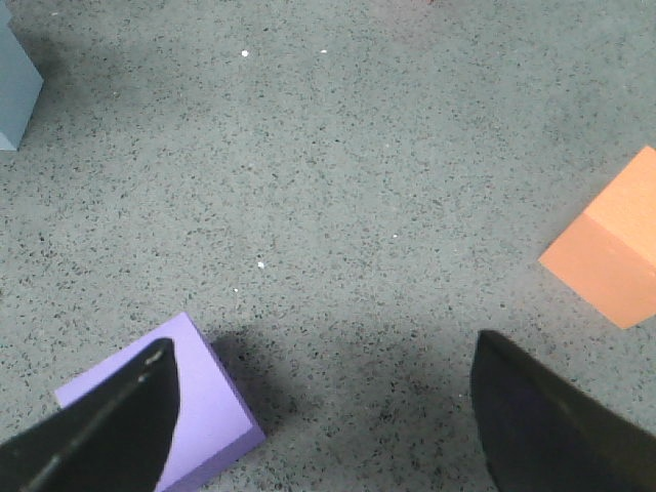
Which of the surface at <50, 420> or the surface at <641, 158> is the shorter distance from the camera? surface at <50, 420>
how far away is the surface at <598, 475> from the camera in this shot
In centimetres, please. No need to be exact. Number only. 7
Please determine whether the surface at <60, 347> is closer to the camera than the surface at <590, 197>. Yep
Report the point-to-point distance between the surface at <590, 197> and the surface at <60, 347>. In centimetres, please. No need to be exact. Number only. 33
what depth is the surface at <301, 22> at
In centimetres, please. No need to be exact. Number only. 39
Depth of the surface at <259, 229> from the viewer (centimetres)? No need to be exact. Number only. 31
